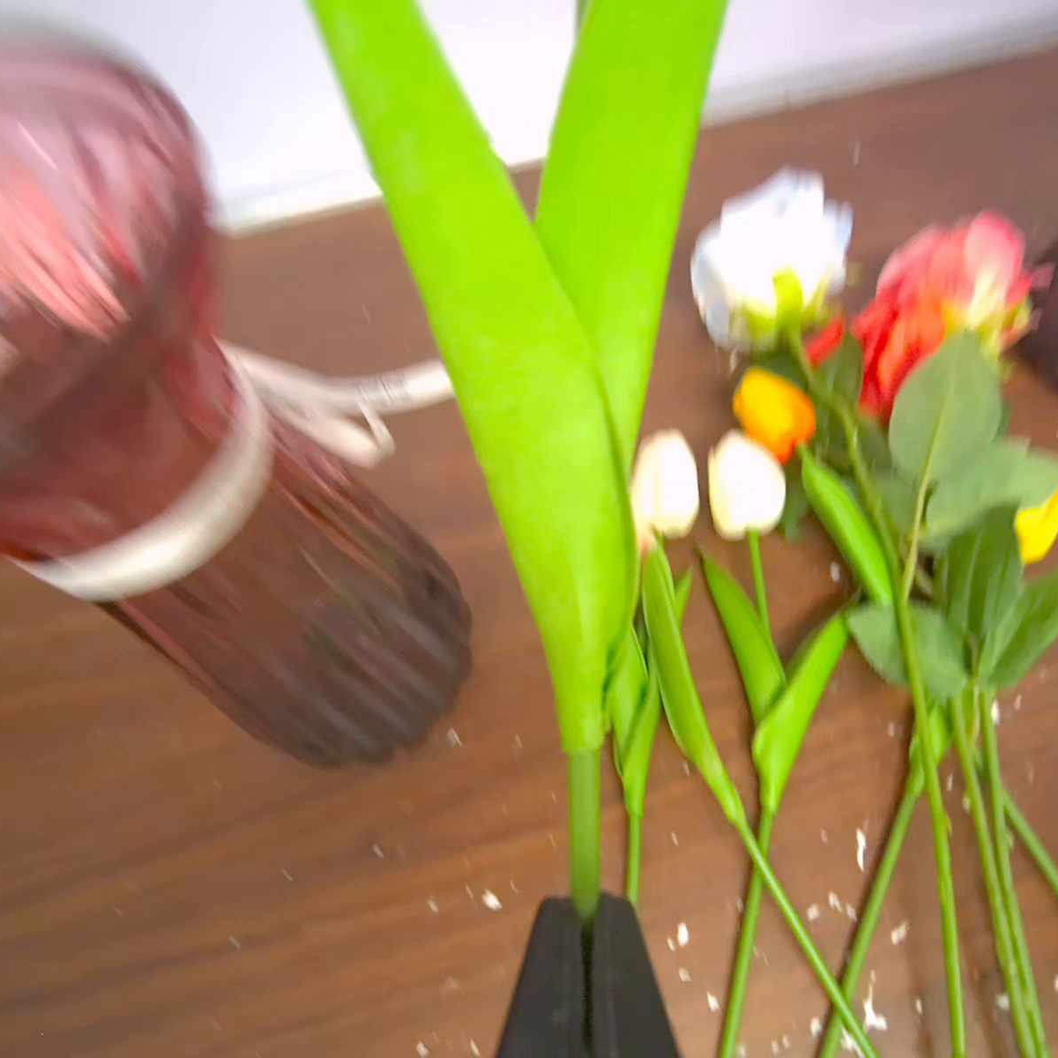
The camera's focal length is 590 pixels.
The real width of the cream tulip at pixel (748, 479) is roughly 4 cm.
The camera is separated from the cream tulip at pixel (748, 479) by 30 cm.
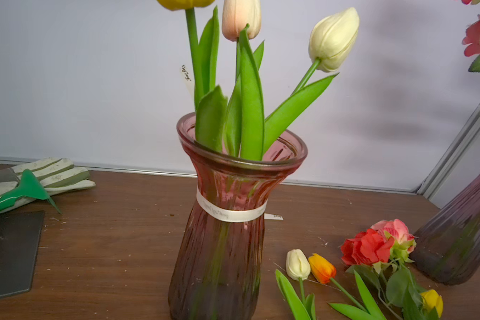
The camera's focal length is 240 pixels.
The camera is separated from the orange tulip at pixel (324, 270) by 37 cm.
